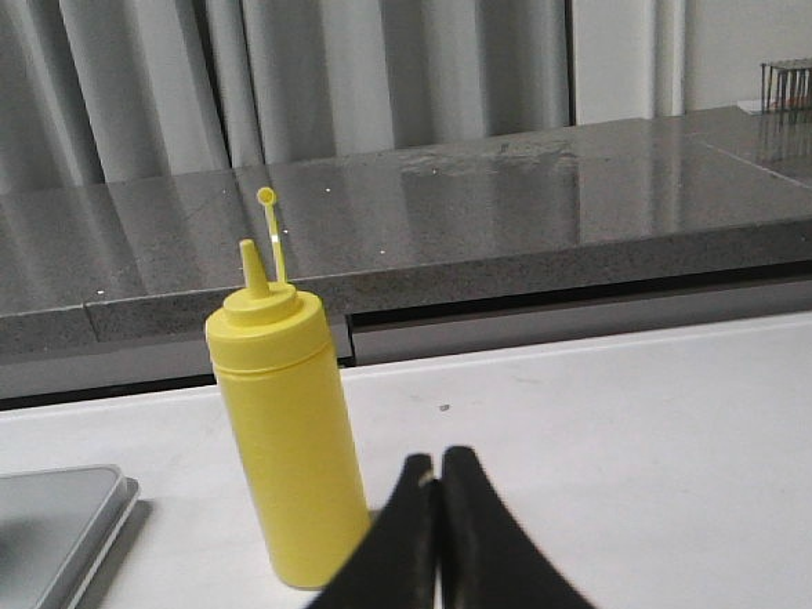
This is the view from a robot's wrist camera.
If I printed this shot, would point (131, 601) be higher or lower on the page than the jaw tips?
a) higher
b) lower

b

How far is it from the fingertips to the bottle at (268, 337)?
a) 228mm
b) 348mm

a

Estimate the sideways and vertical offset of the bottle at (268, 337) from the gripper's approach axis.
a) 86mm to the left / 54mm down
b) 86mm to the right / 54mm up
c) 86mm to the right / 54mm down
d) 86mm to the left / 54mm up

a

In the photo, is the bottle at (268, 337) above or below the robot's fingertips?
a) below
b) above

b

